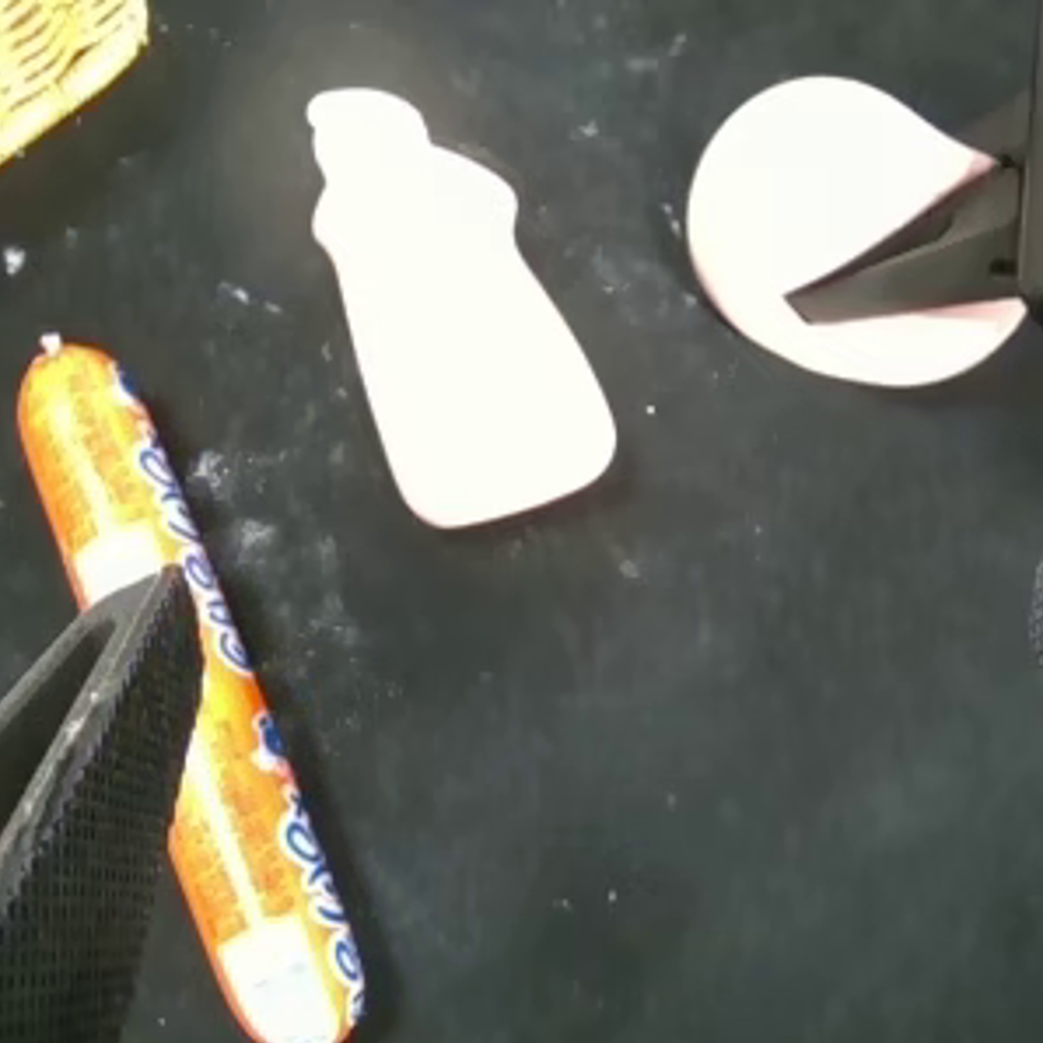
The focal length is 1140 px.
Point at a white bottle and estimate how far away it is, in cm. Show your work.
Location: (488, 400)
Opposite edges: (351, 326), (527, 267)
Apparent span = √((527 - 351)² + (326 - 267)²) = 186 px
Actual span ≈ 4.7 cm
Depth = focal length × actual span / apparent span = 1140 × 4.7 / 186 = 28.8 cm
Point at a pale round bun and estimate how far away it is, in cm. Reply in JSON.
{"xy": [831, 162], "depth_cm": 30.5}
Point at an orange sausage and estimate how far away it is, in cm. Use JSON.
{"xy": [246, 841], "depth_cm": 23.0}
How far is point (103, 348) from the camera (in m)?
0.281
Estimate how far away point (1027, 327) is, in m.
0.333
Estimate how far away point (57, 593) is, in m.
0.262
